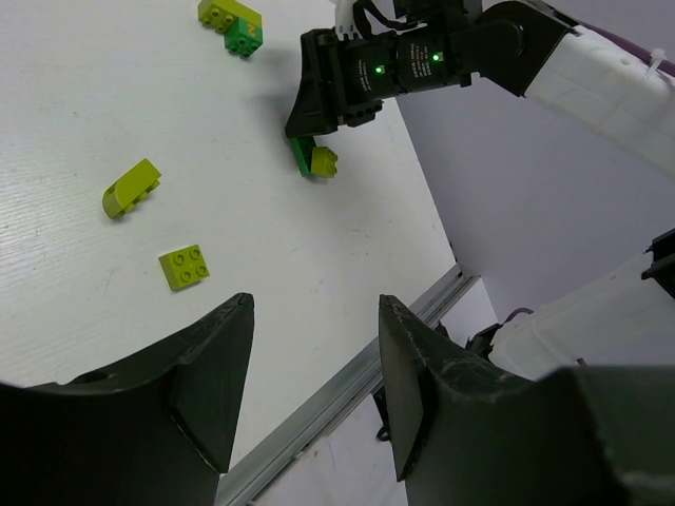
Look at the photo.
The distance from the camera to the point at x=363, y=316 is 55.0 centimetres.
The segment joining the point at x=77, y=319 and the point at x=519, y=364 has a length of 44.6 centimetres.
From the viewpoint of this photo, the point at x=316, y=386 is 47.2 centimetres away.
The range from the camera to the point at x=632, y=289 is 36.7 centimetres.
From the lens, the point at x=519, y=364 is about 47.1 centimetres away.
Relative to the camera, the point at x=648, y=240 is deeper than the point at x=77, y=319 by 30.0 centimetres.
